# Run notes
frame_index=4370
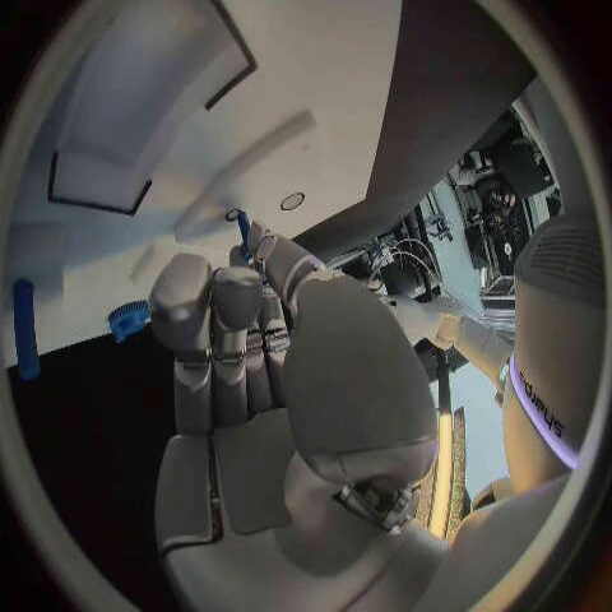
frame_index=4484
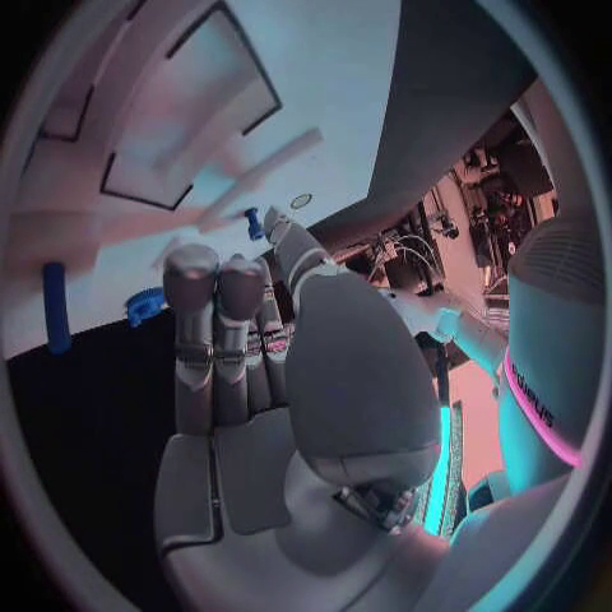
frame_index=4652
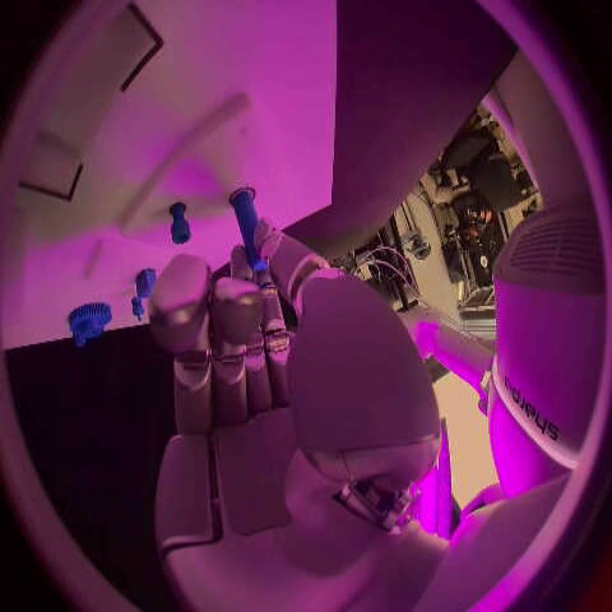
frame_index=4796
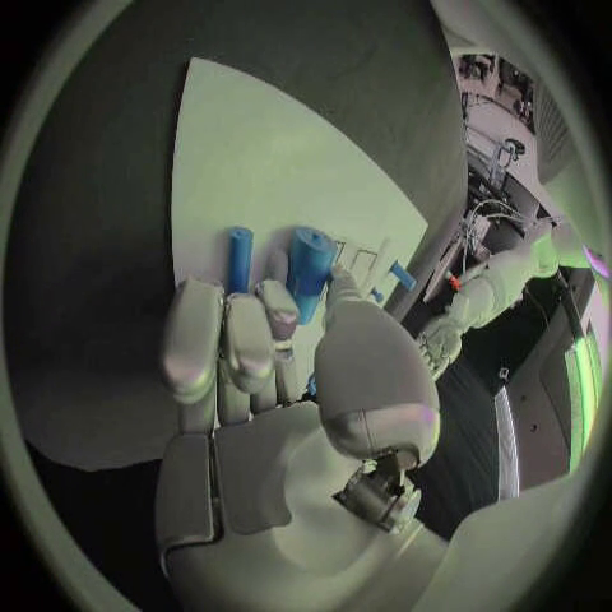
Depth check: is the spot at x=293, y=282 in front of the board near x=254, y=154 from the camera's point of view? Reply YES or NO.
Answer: NO.
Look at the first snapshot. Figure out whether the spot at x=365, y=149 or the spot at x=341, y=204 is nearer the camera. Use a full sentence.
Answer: In the comparison between the spot at x=341, y=204 and the spot at x=365, y=149, the closer to the camera is the spot at x=365, y=149.
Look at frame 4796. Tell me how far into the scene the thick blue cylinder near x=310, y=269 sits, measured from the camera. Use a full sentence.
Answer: In camera coordinates, the thick blue cylinder near x=310, y=269 has a depth of 4.6 inches.
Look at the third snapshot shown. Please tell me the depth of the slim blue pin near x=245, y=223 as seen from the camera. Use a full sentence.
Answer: Looking through the camera, the slim blue pin near x=245, y=223 is about 4.4 inches away.
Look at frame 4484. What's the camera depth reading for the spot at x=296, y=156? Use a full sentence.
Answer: The estimated depth of the spot at x=296, y=156 from the camera is 3.8 inches.
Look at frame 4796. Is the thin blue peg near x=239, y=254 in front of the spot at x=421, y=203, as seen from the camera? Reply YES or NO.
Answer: YES.
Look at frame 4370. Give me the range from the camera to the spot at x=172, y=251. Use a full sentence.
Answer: The spot at x=172, y=251 has a depth from the camera of 4.5 inches.
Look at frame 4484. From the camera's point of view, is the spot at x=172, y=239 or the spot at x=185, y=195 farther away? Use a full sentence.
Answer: Measured from the camera, the farther of the spot at x=185, y=195 and the spot at x=172, y=239 is the spot at x=172, y=239.
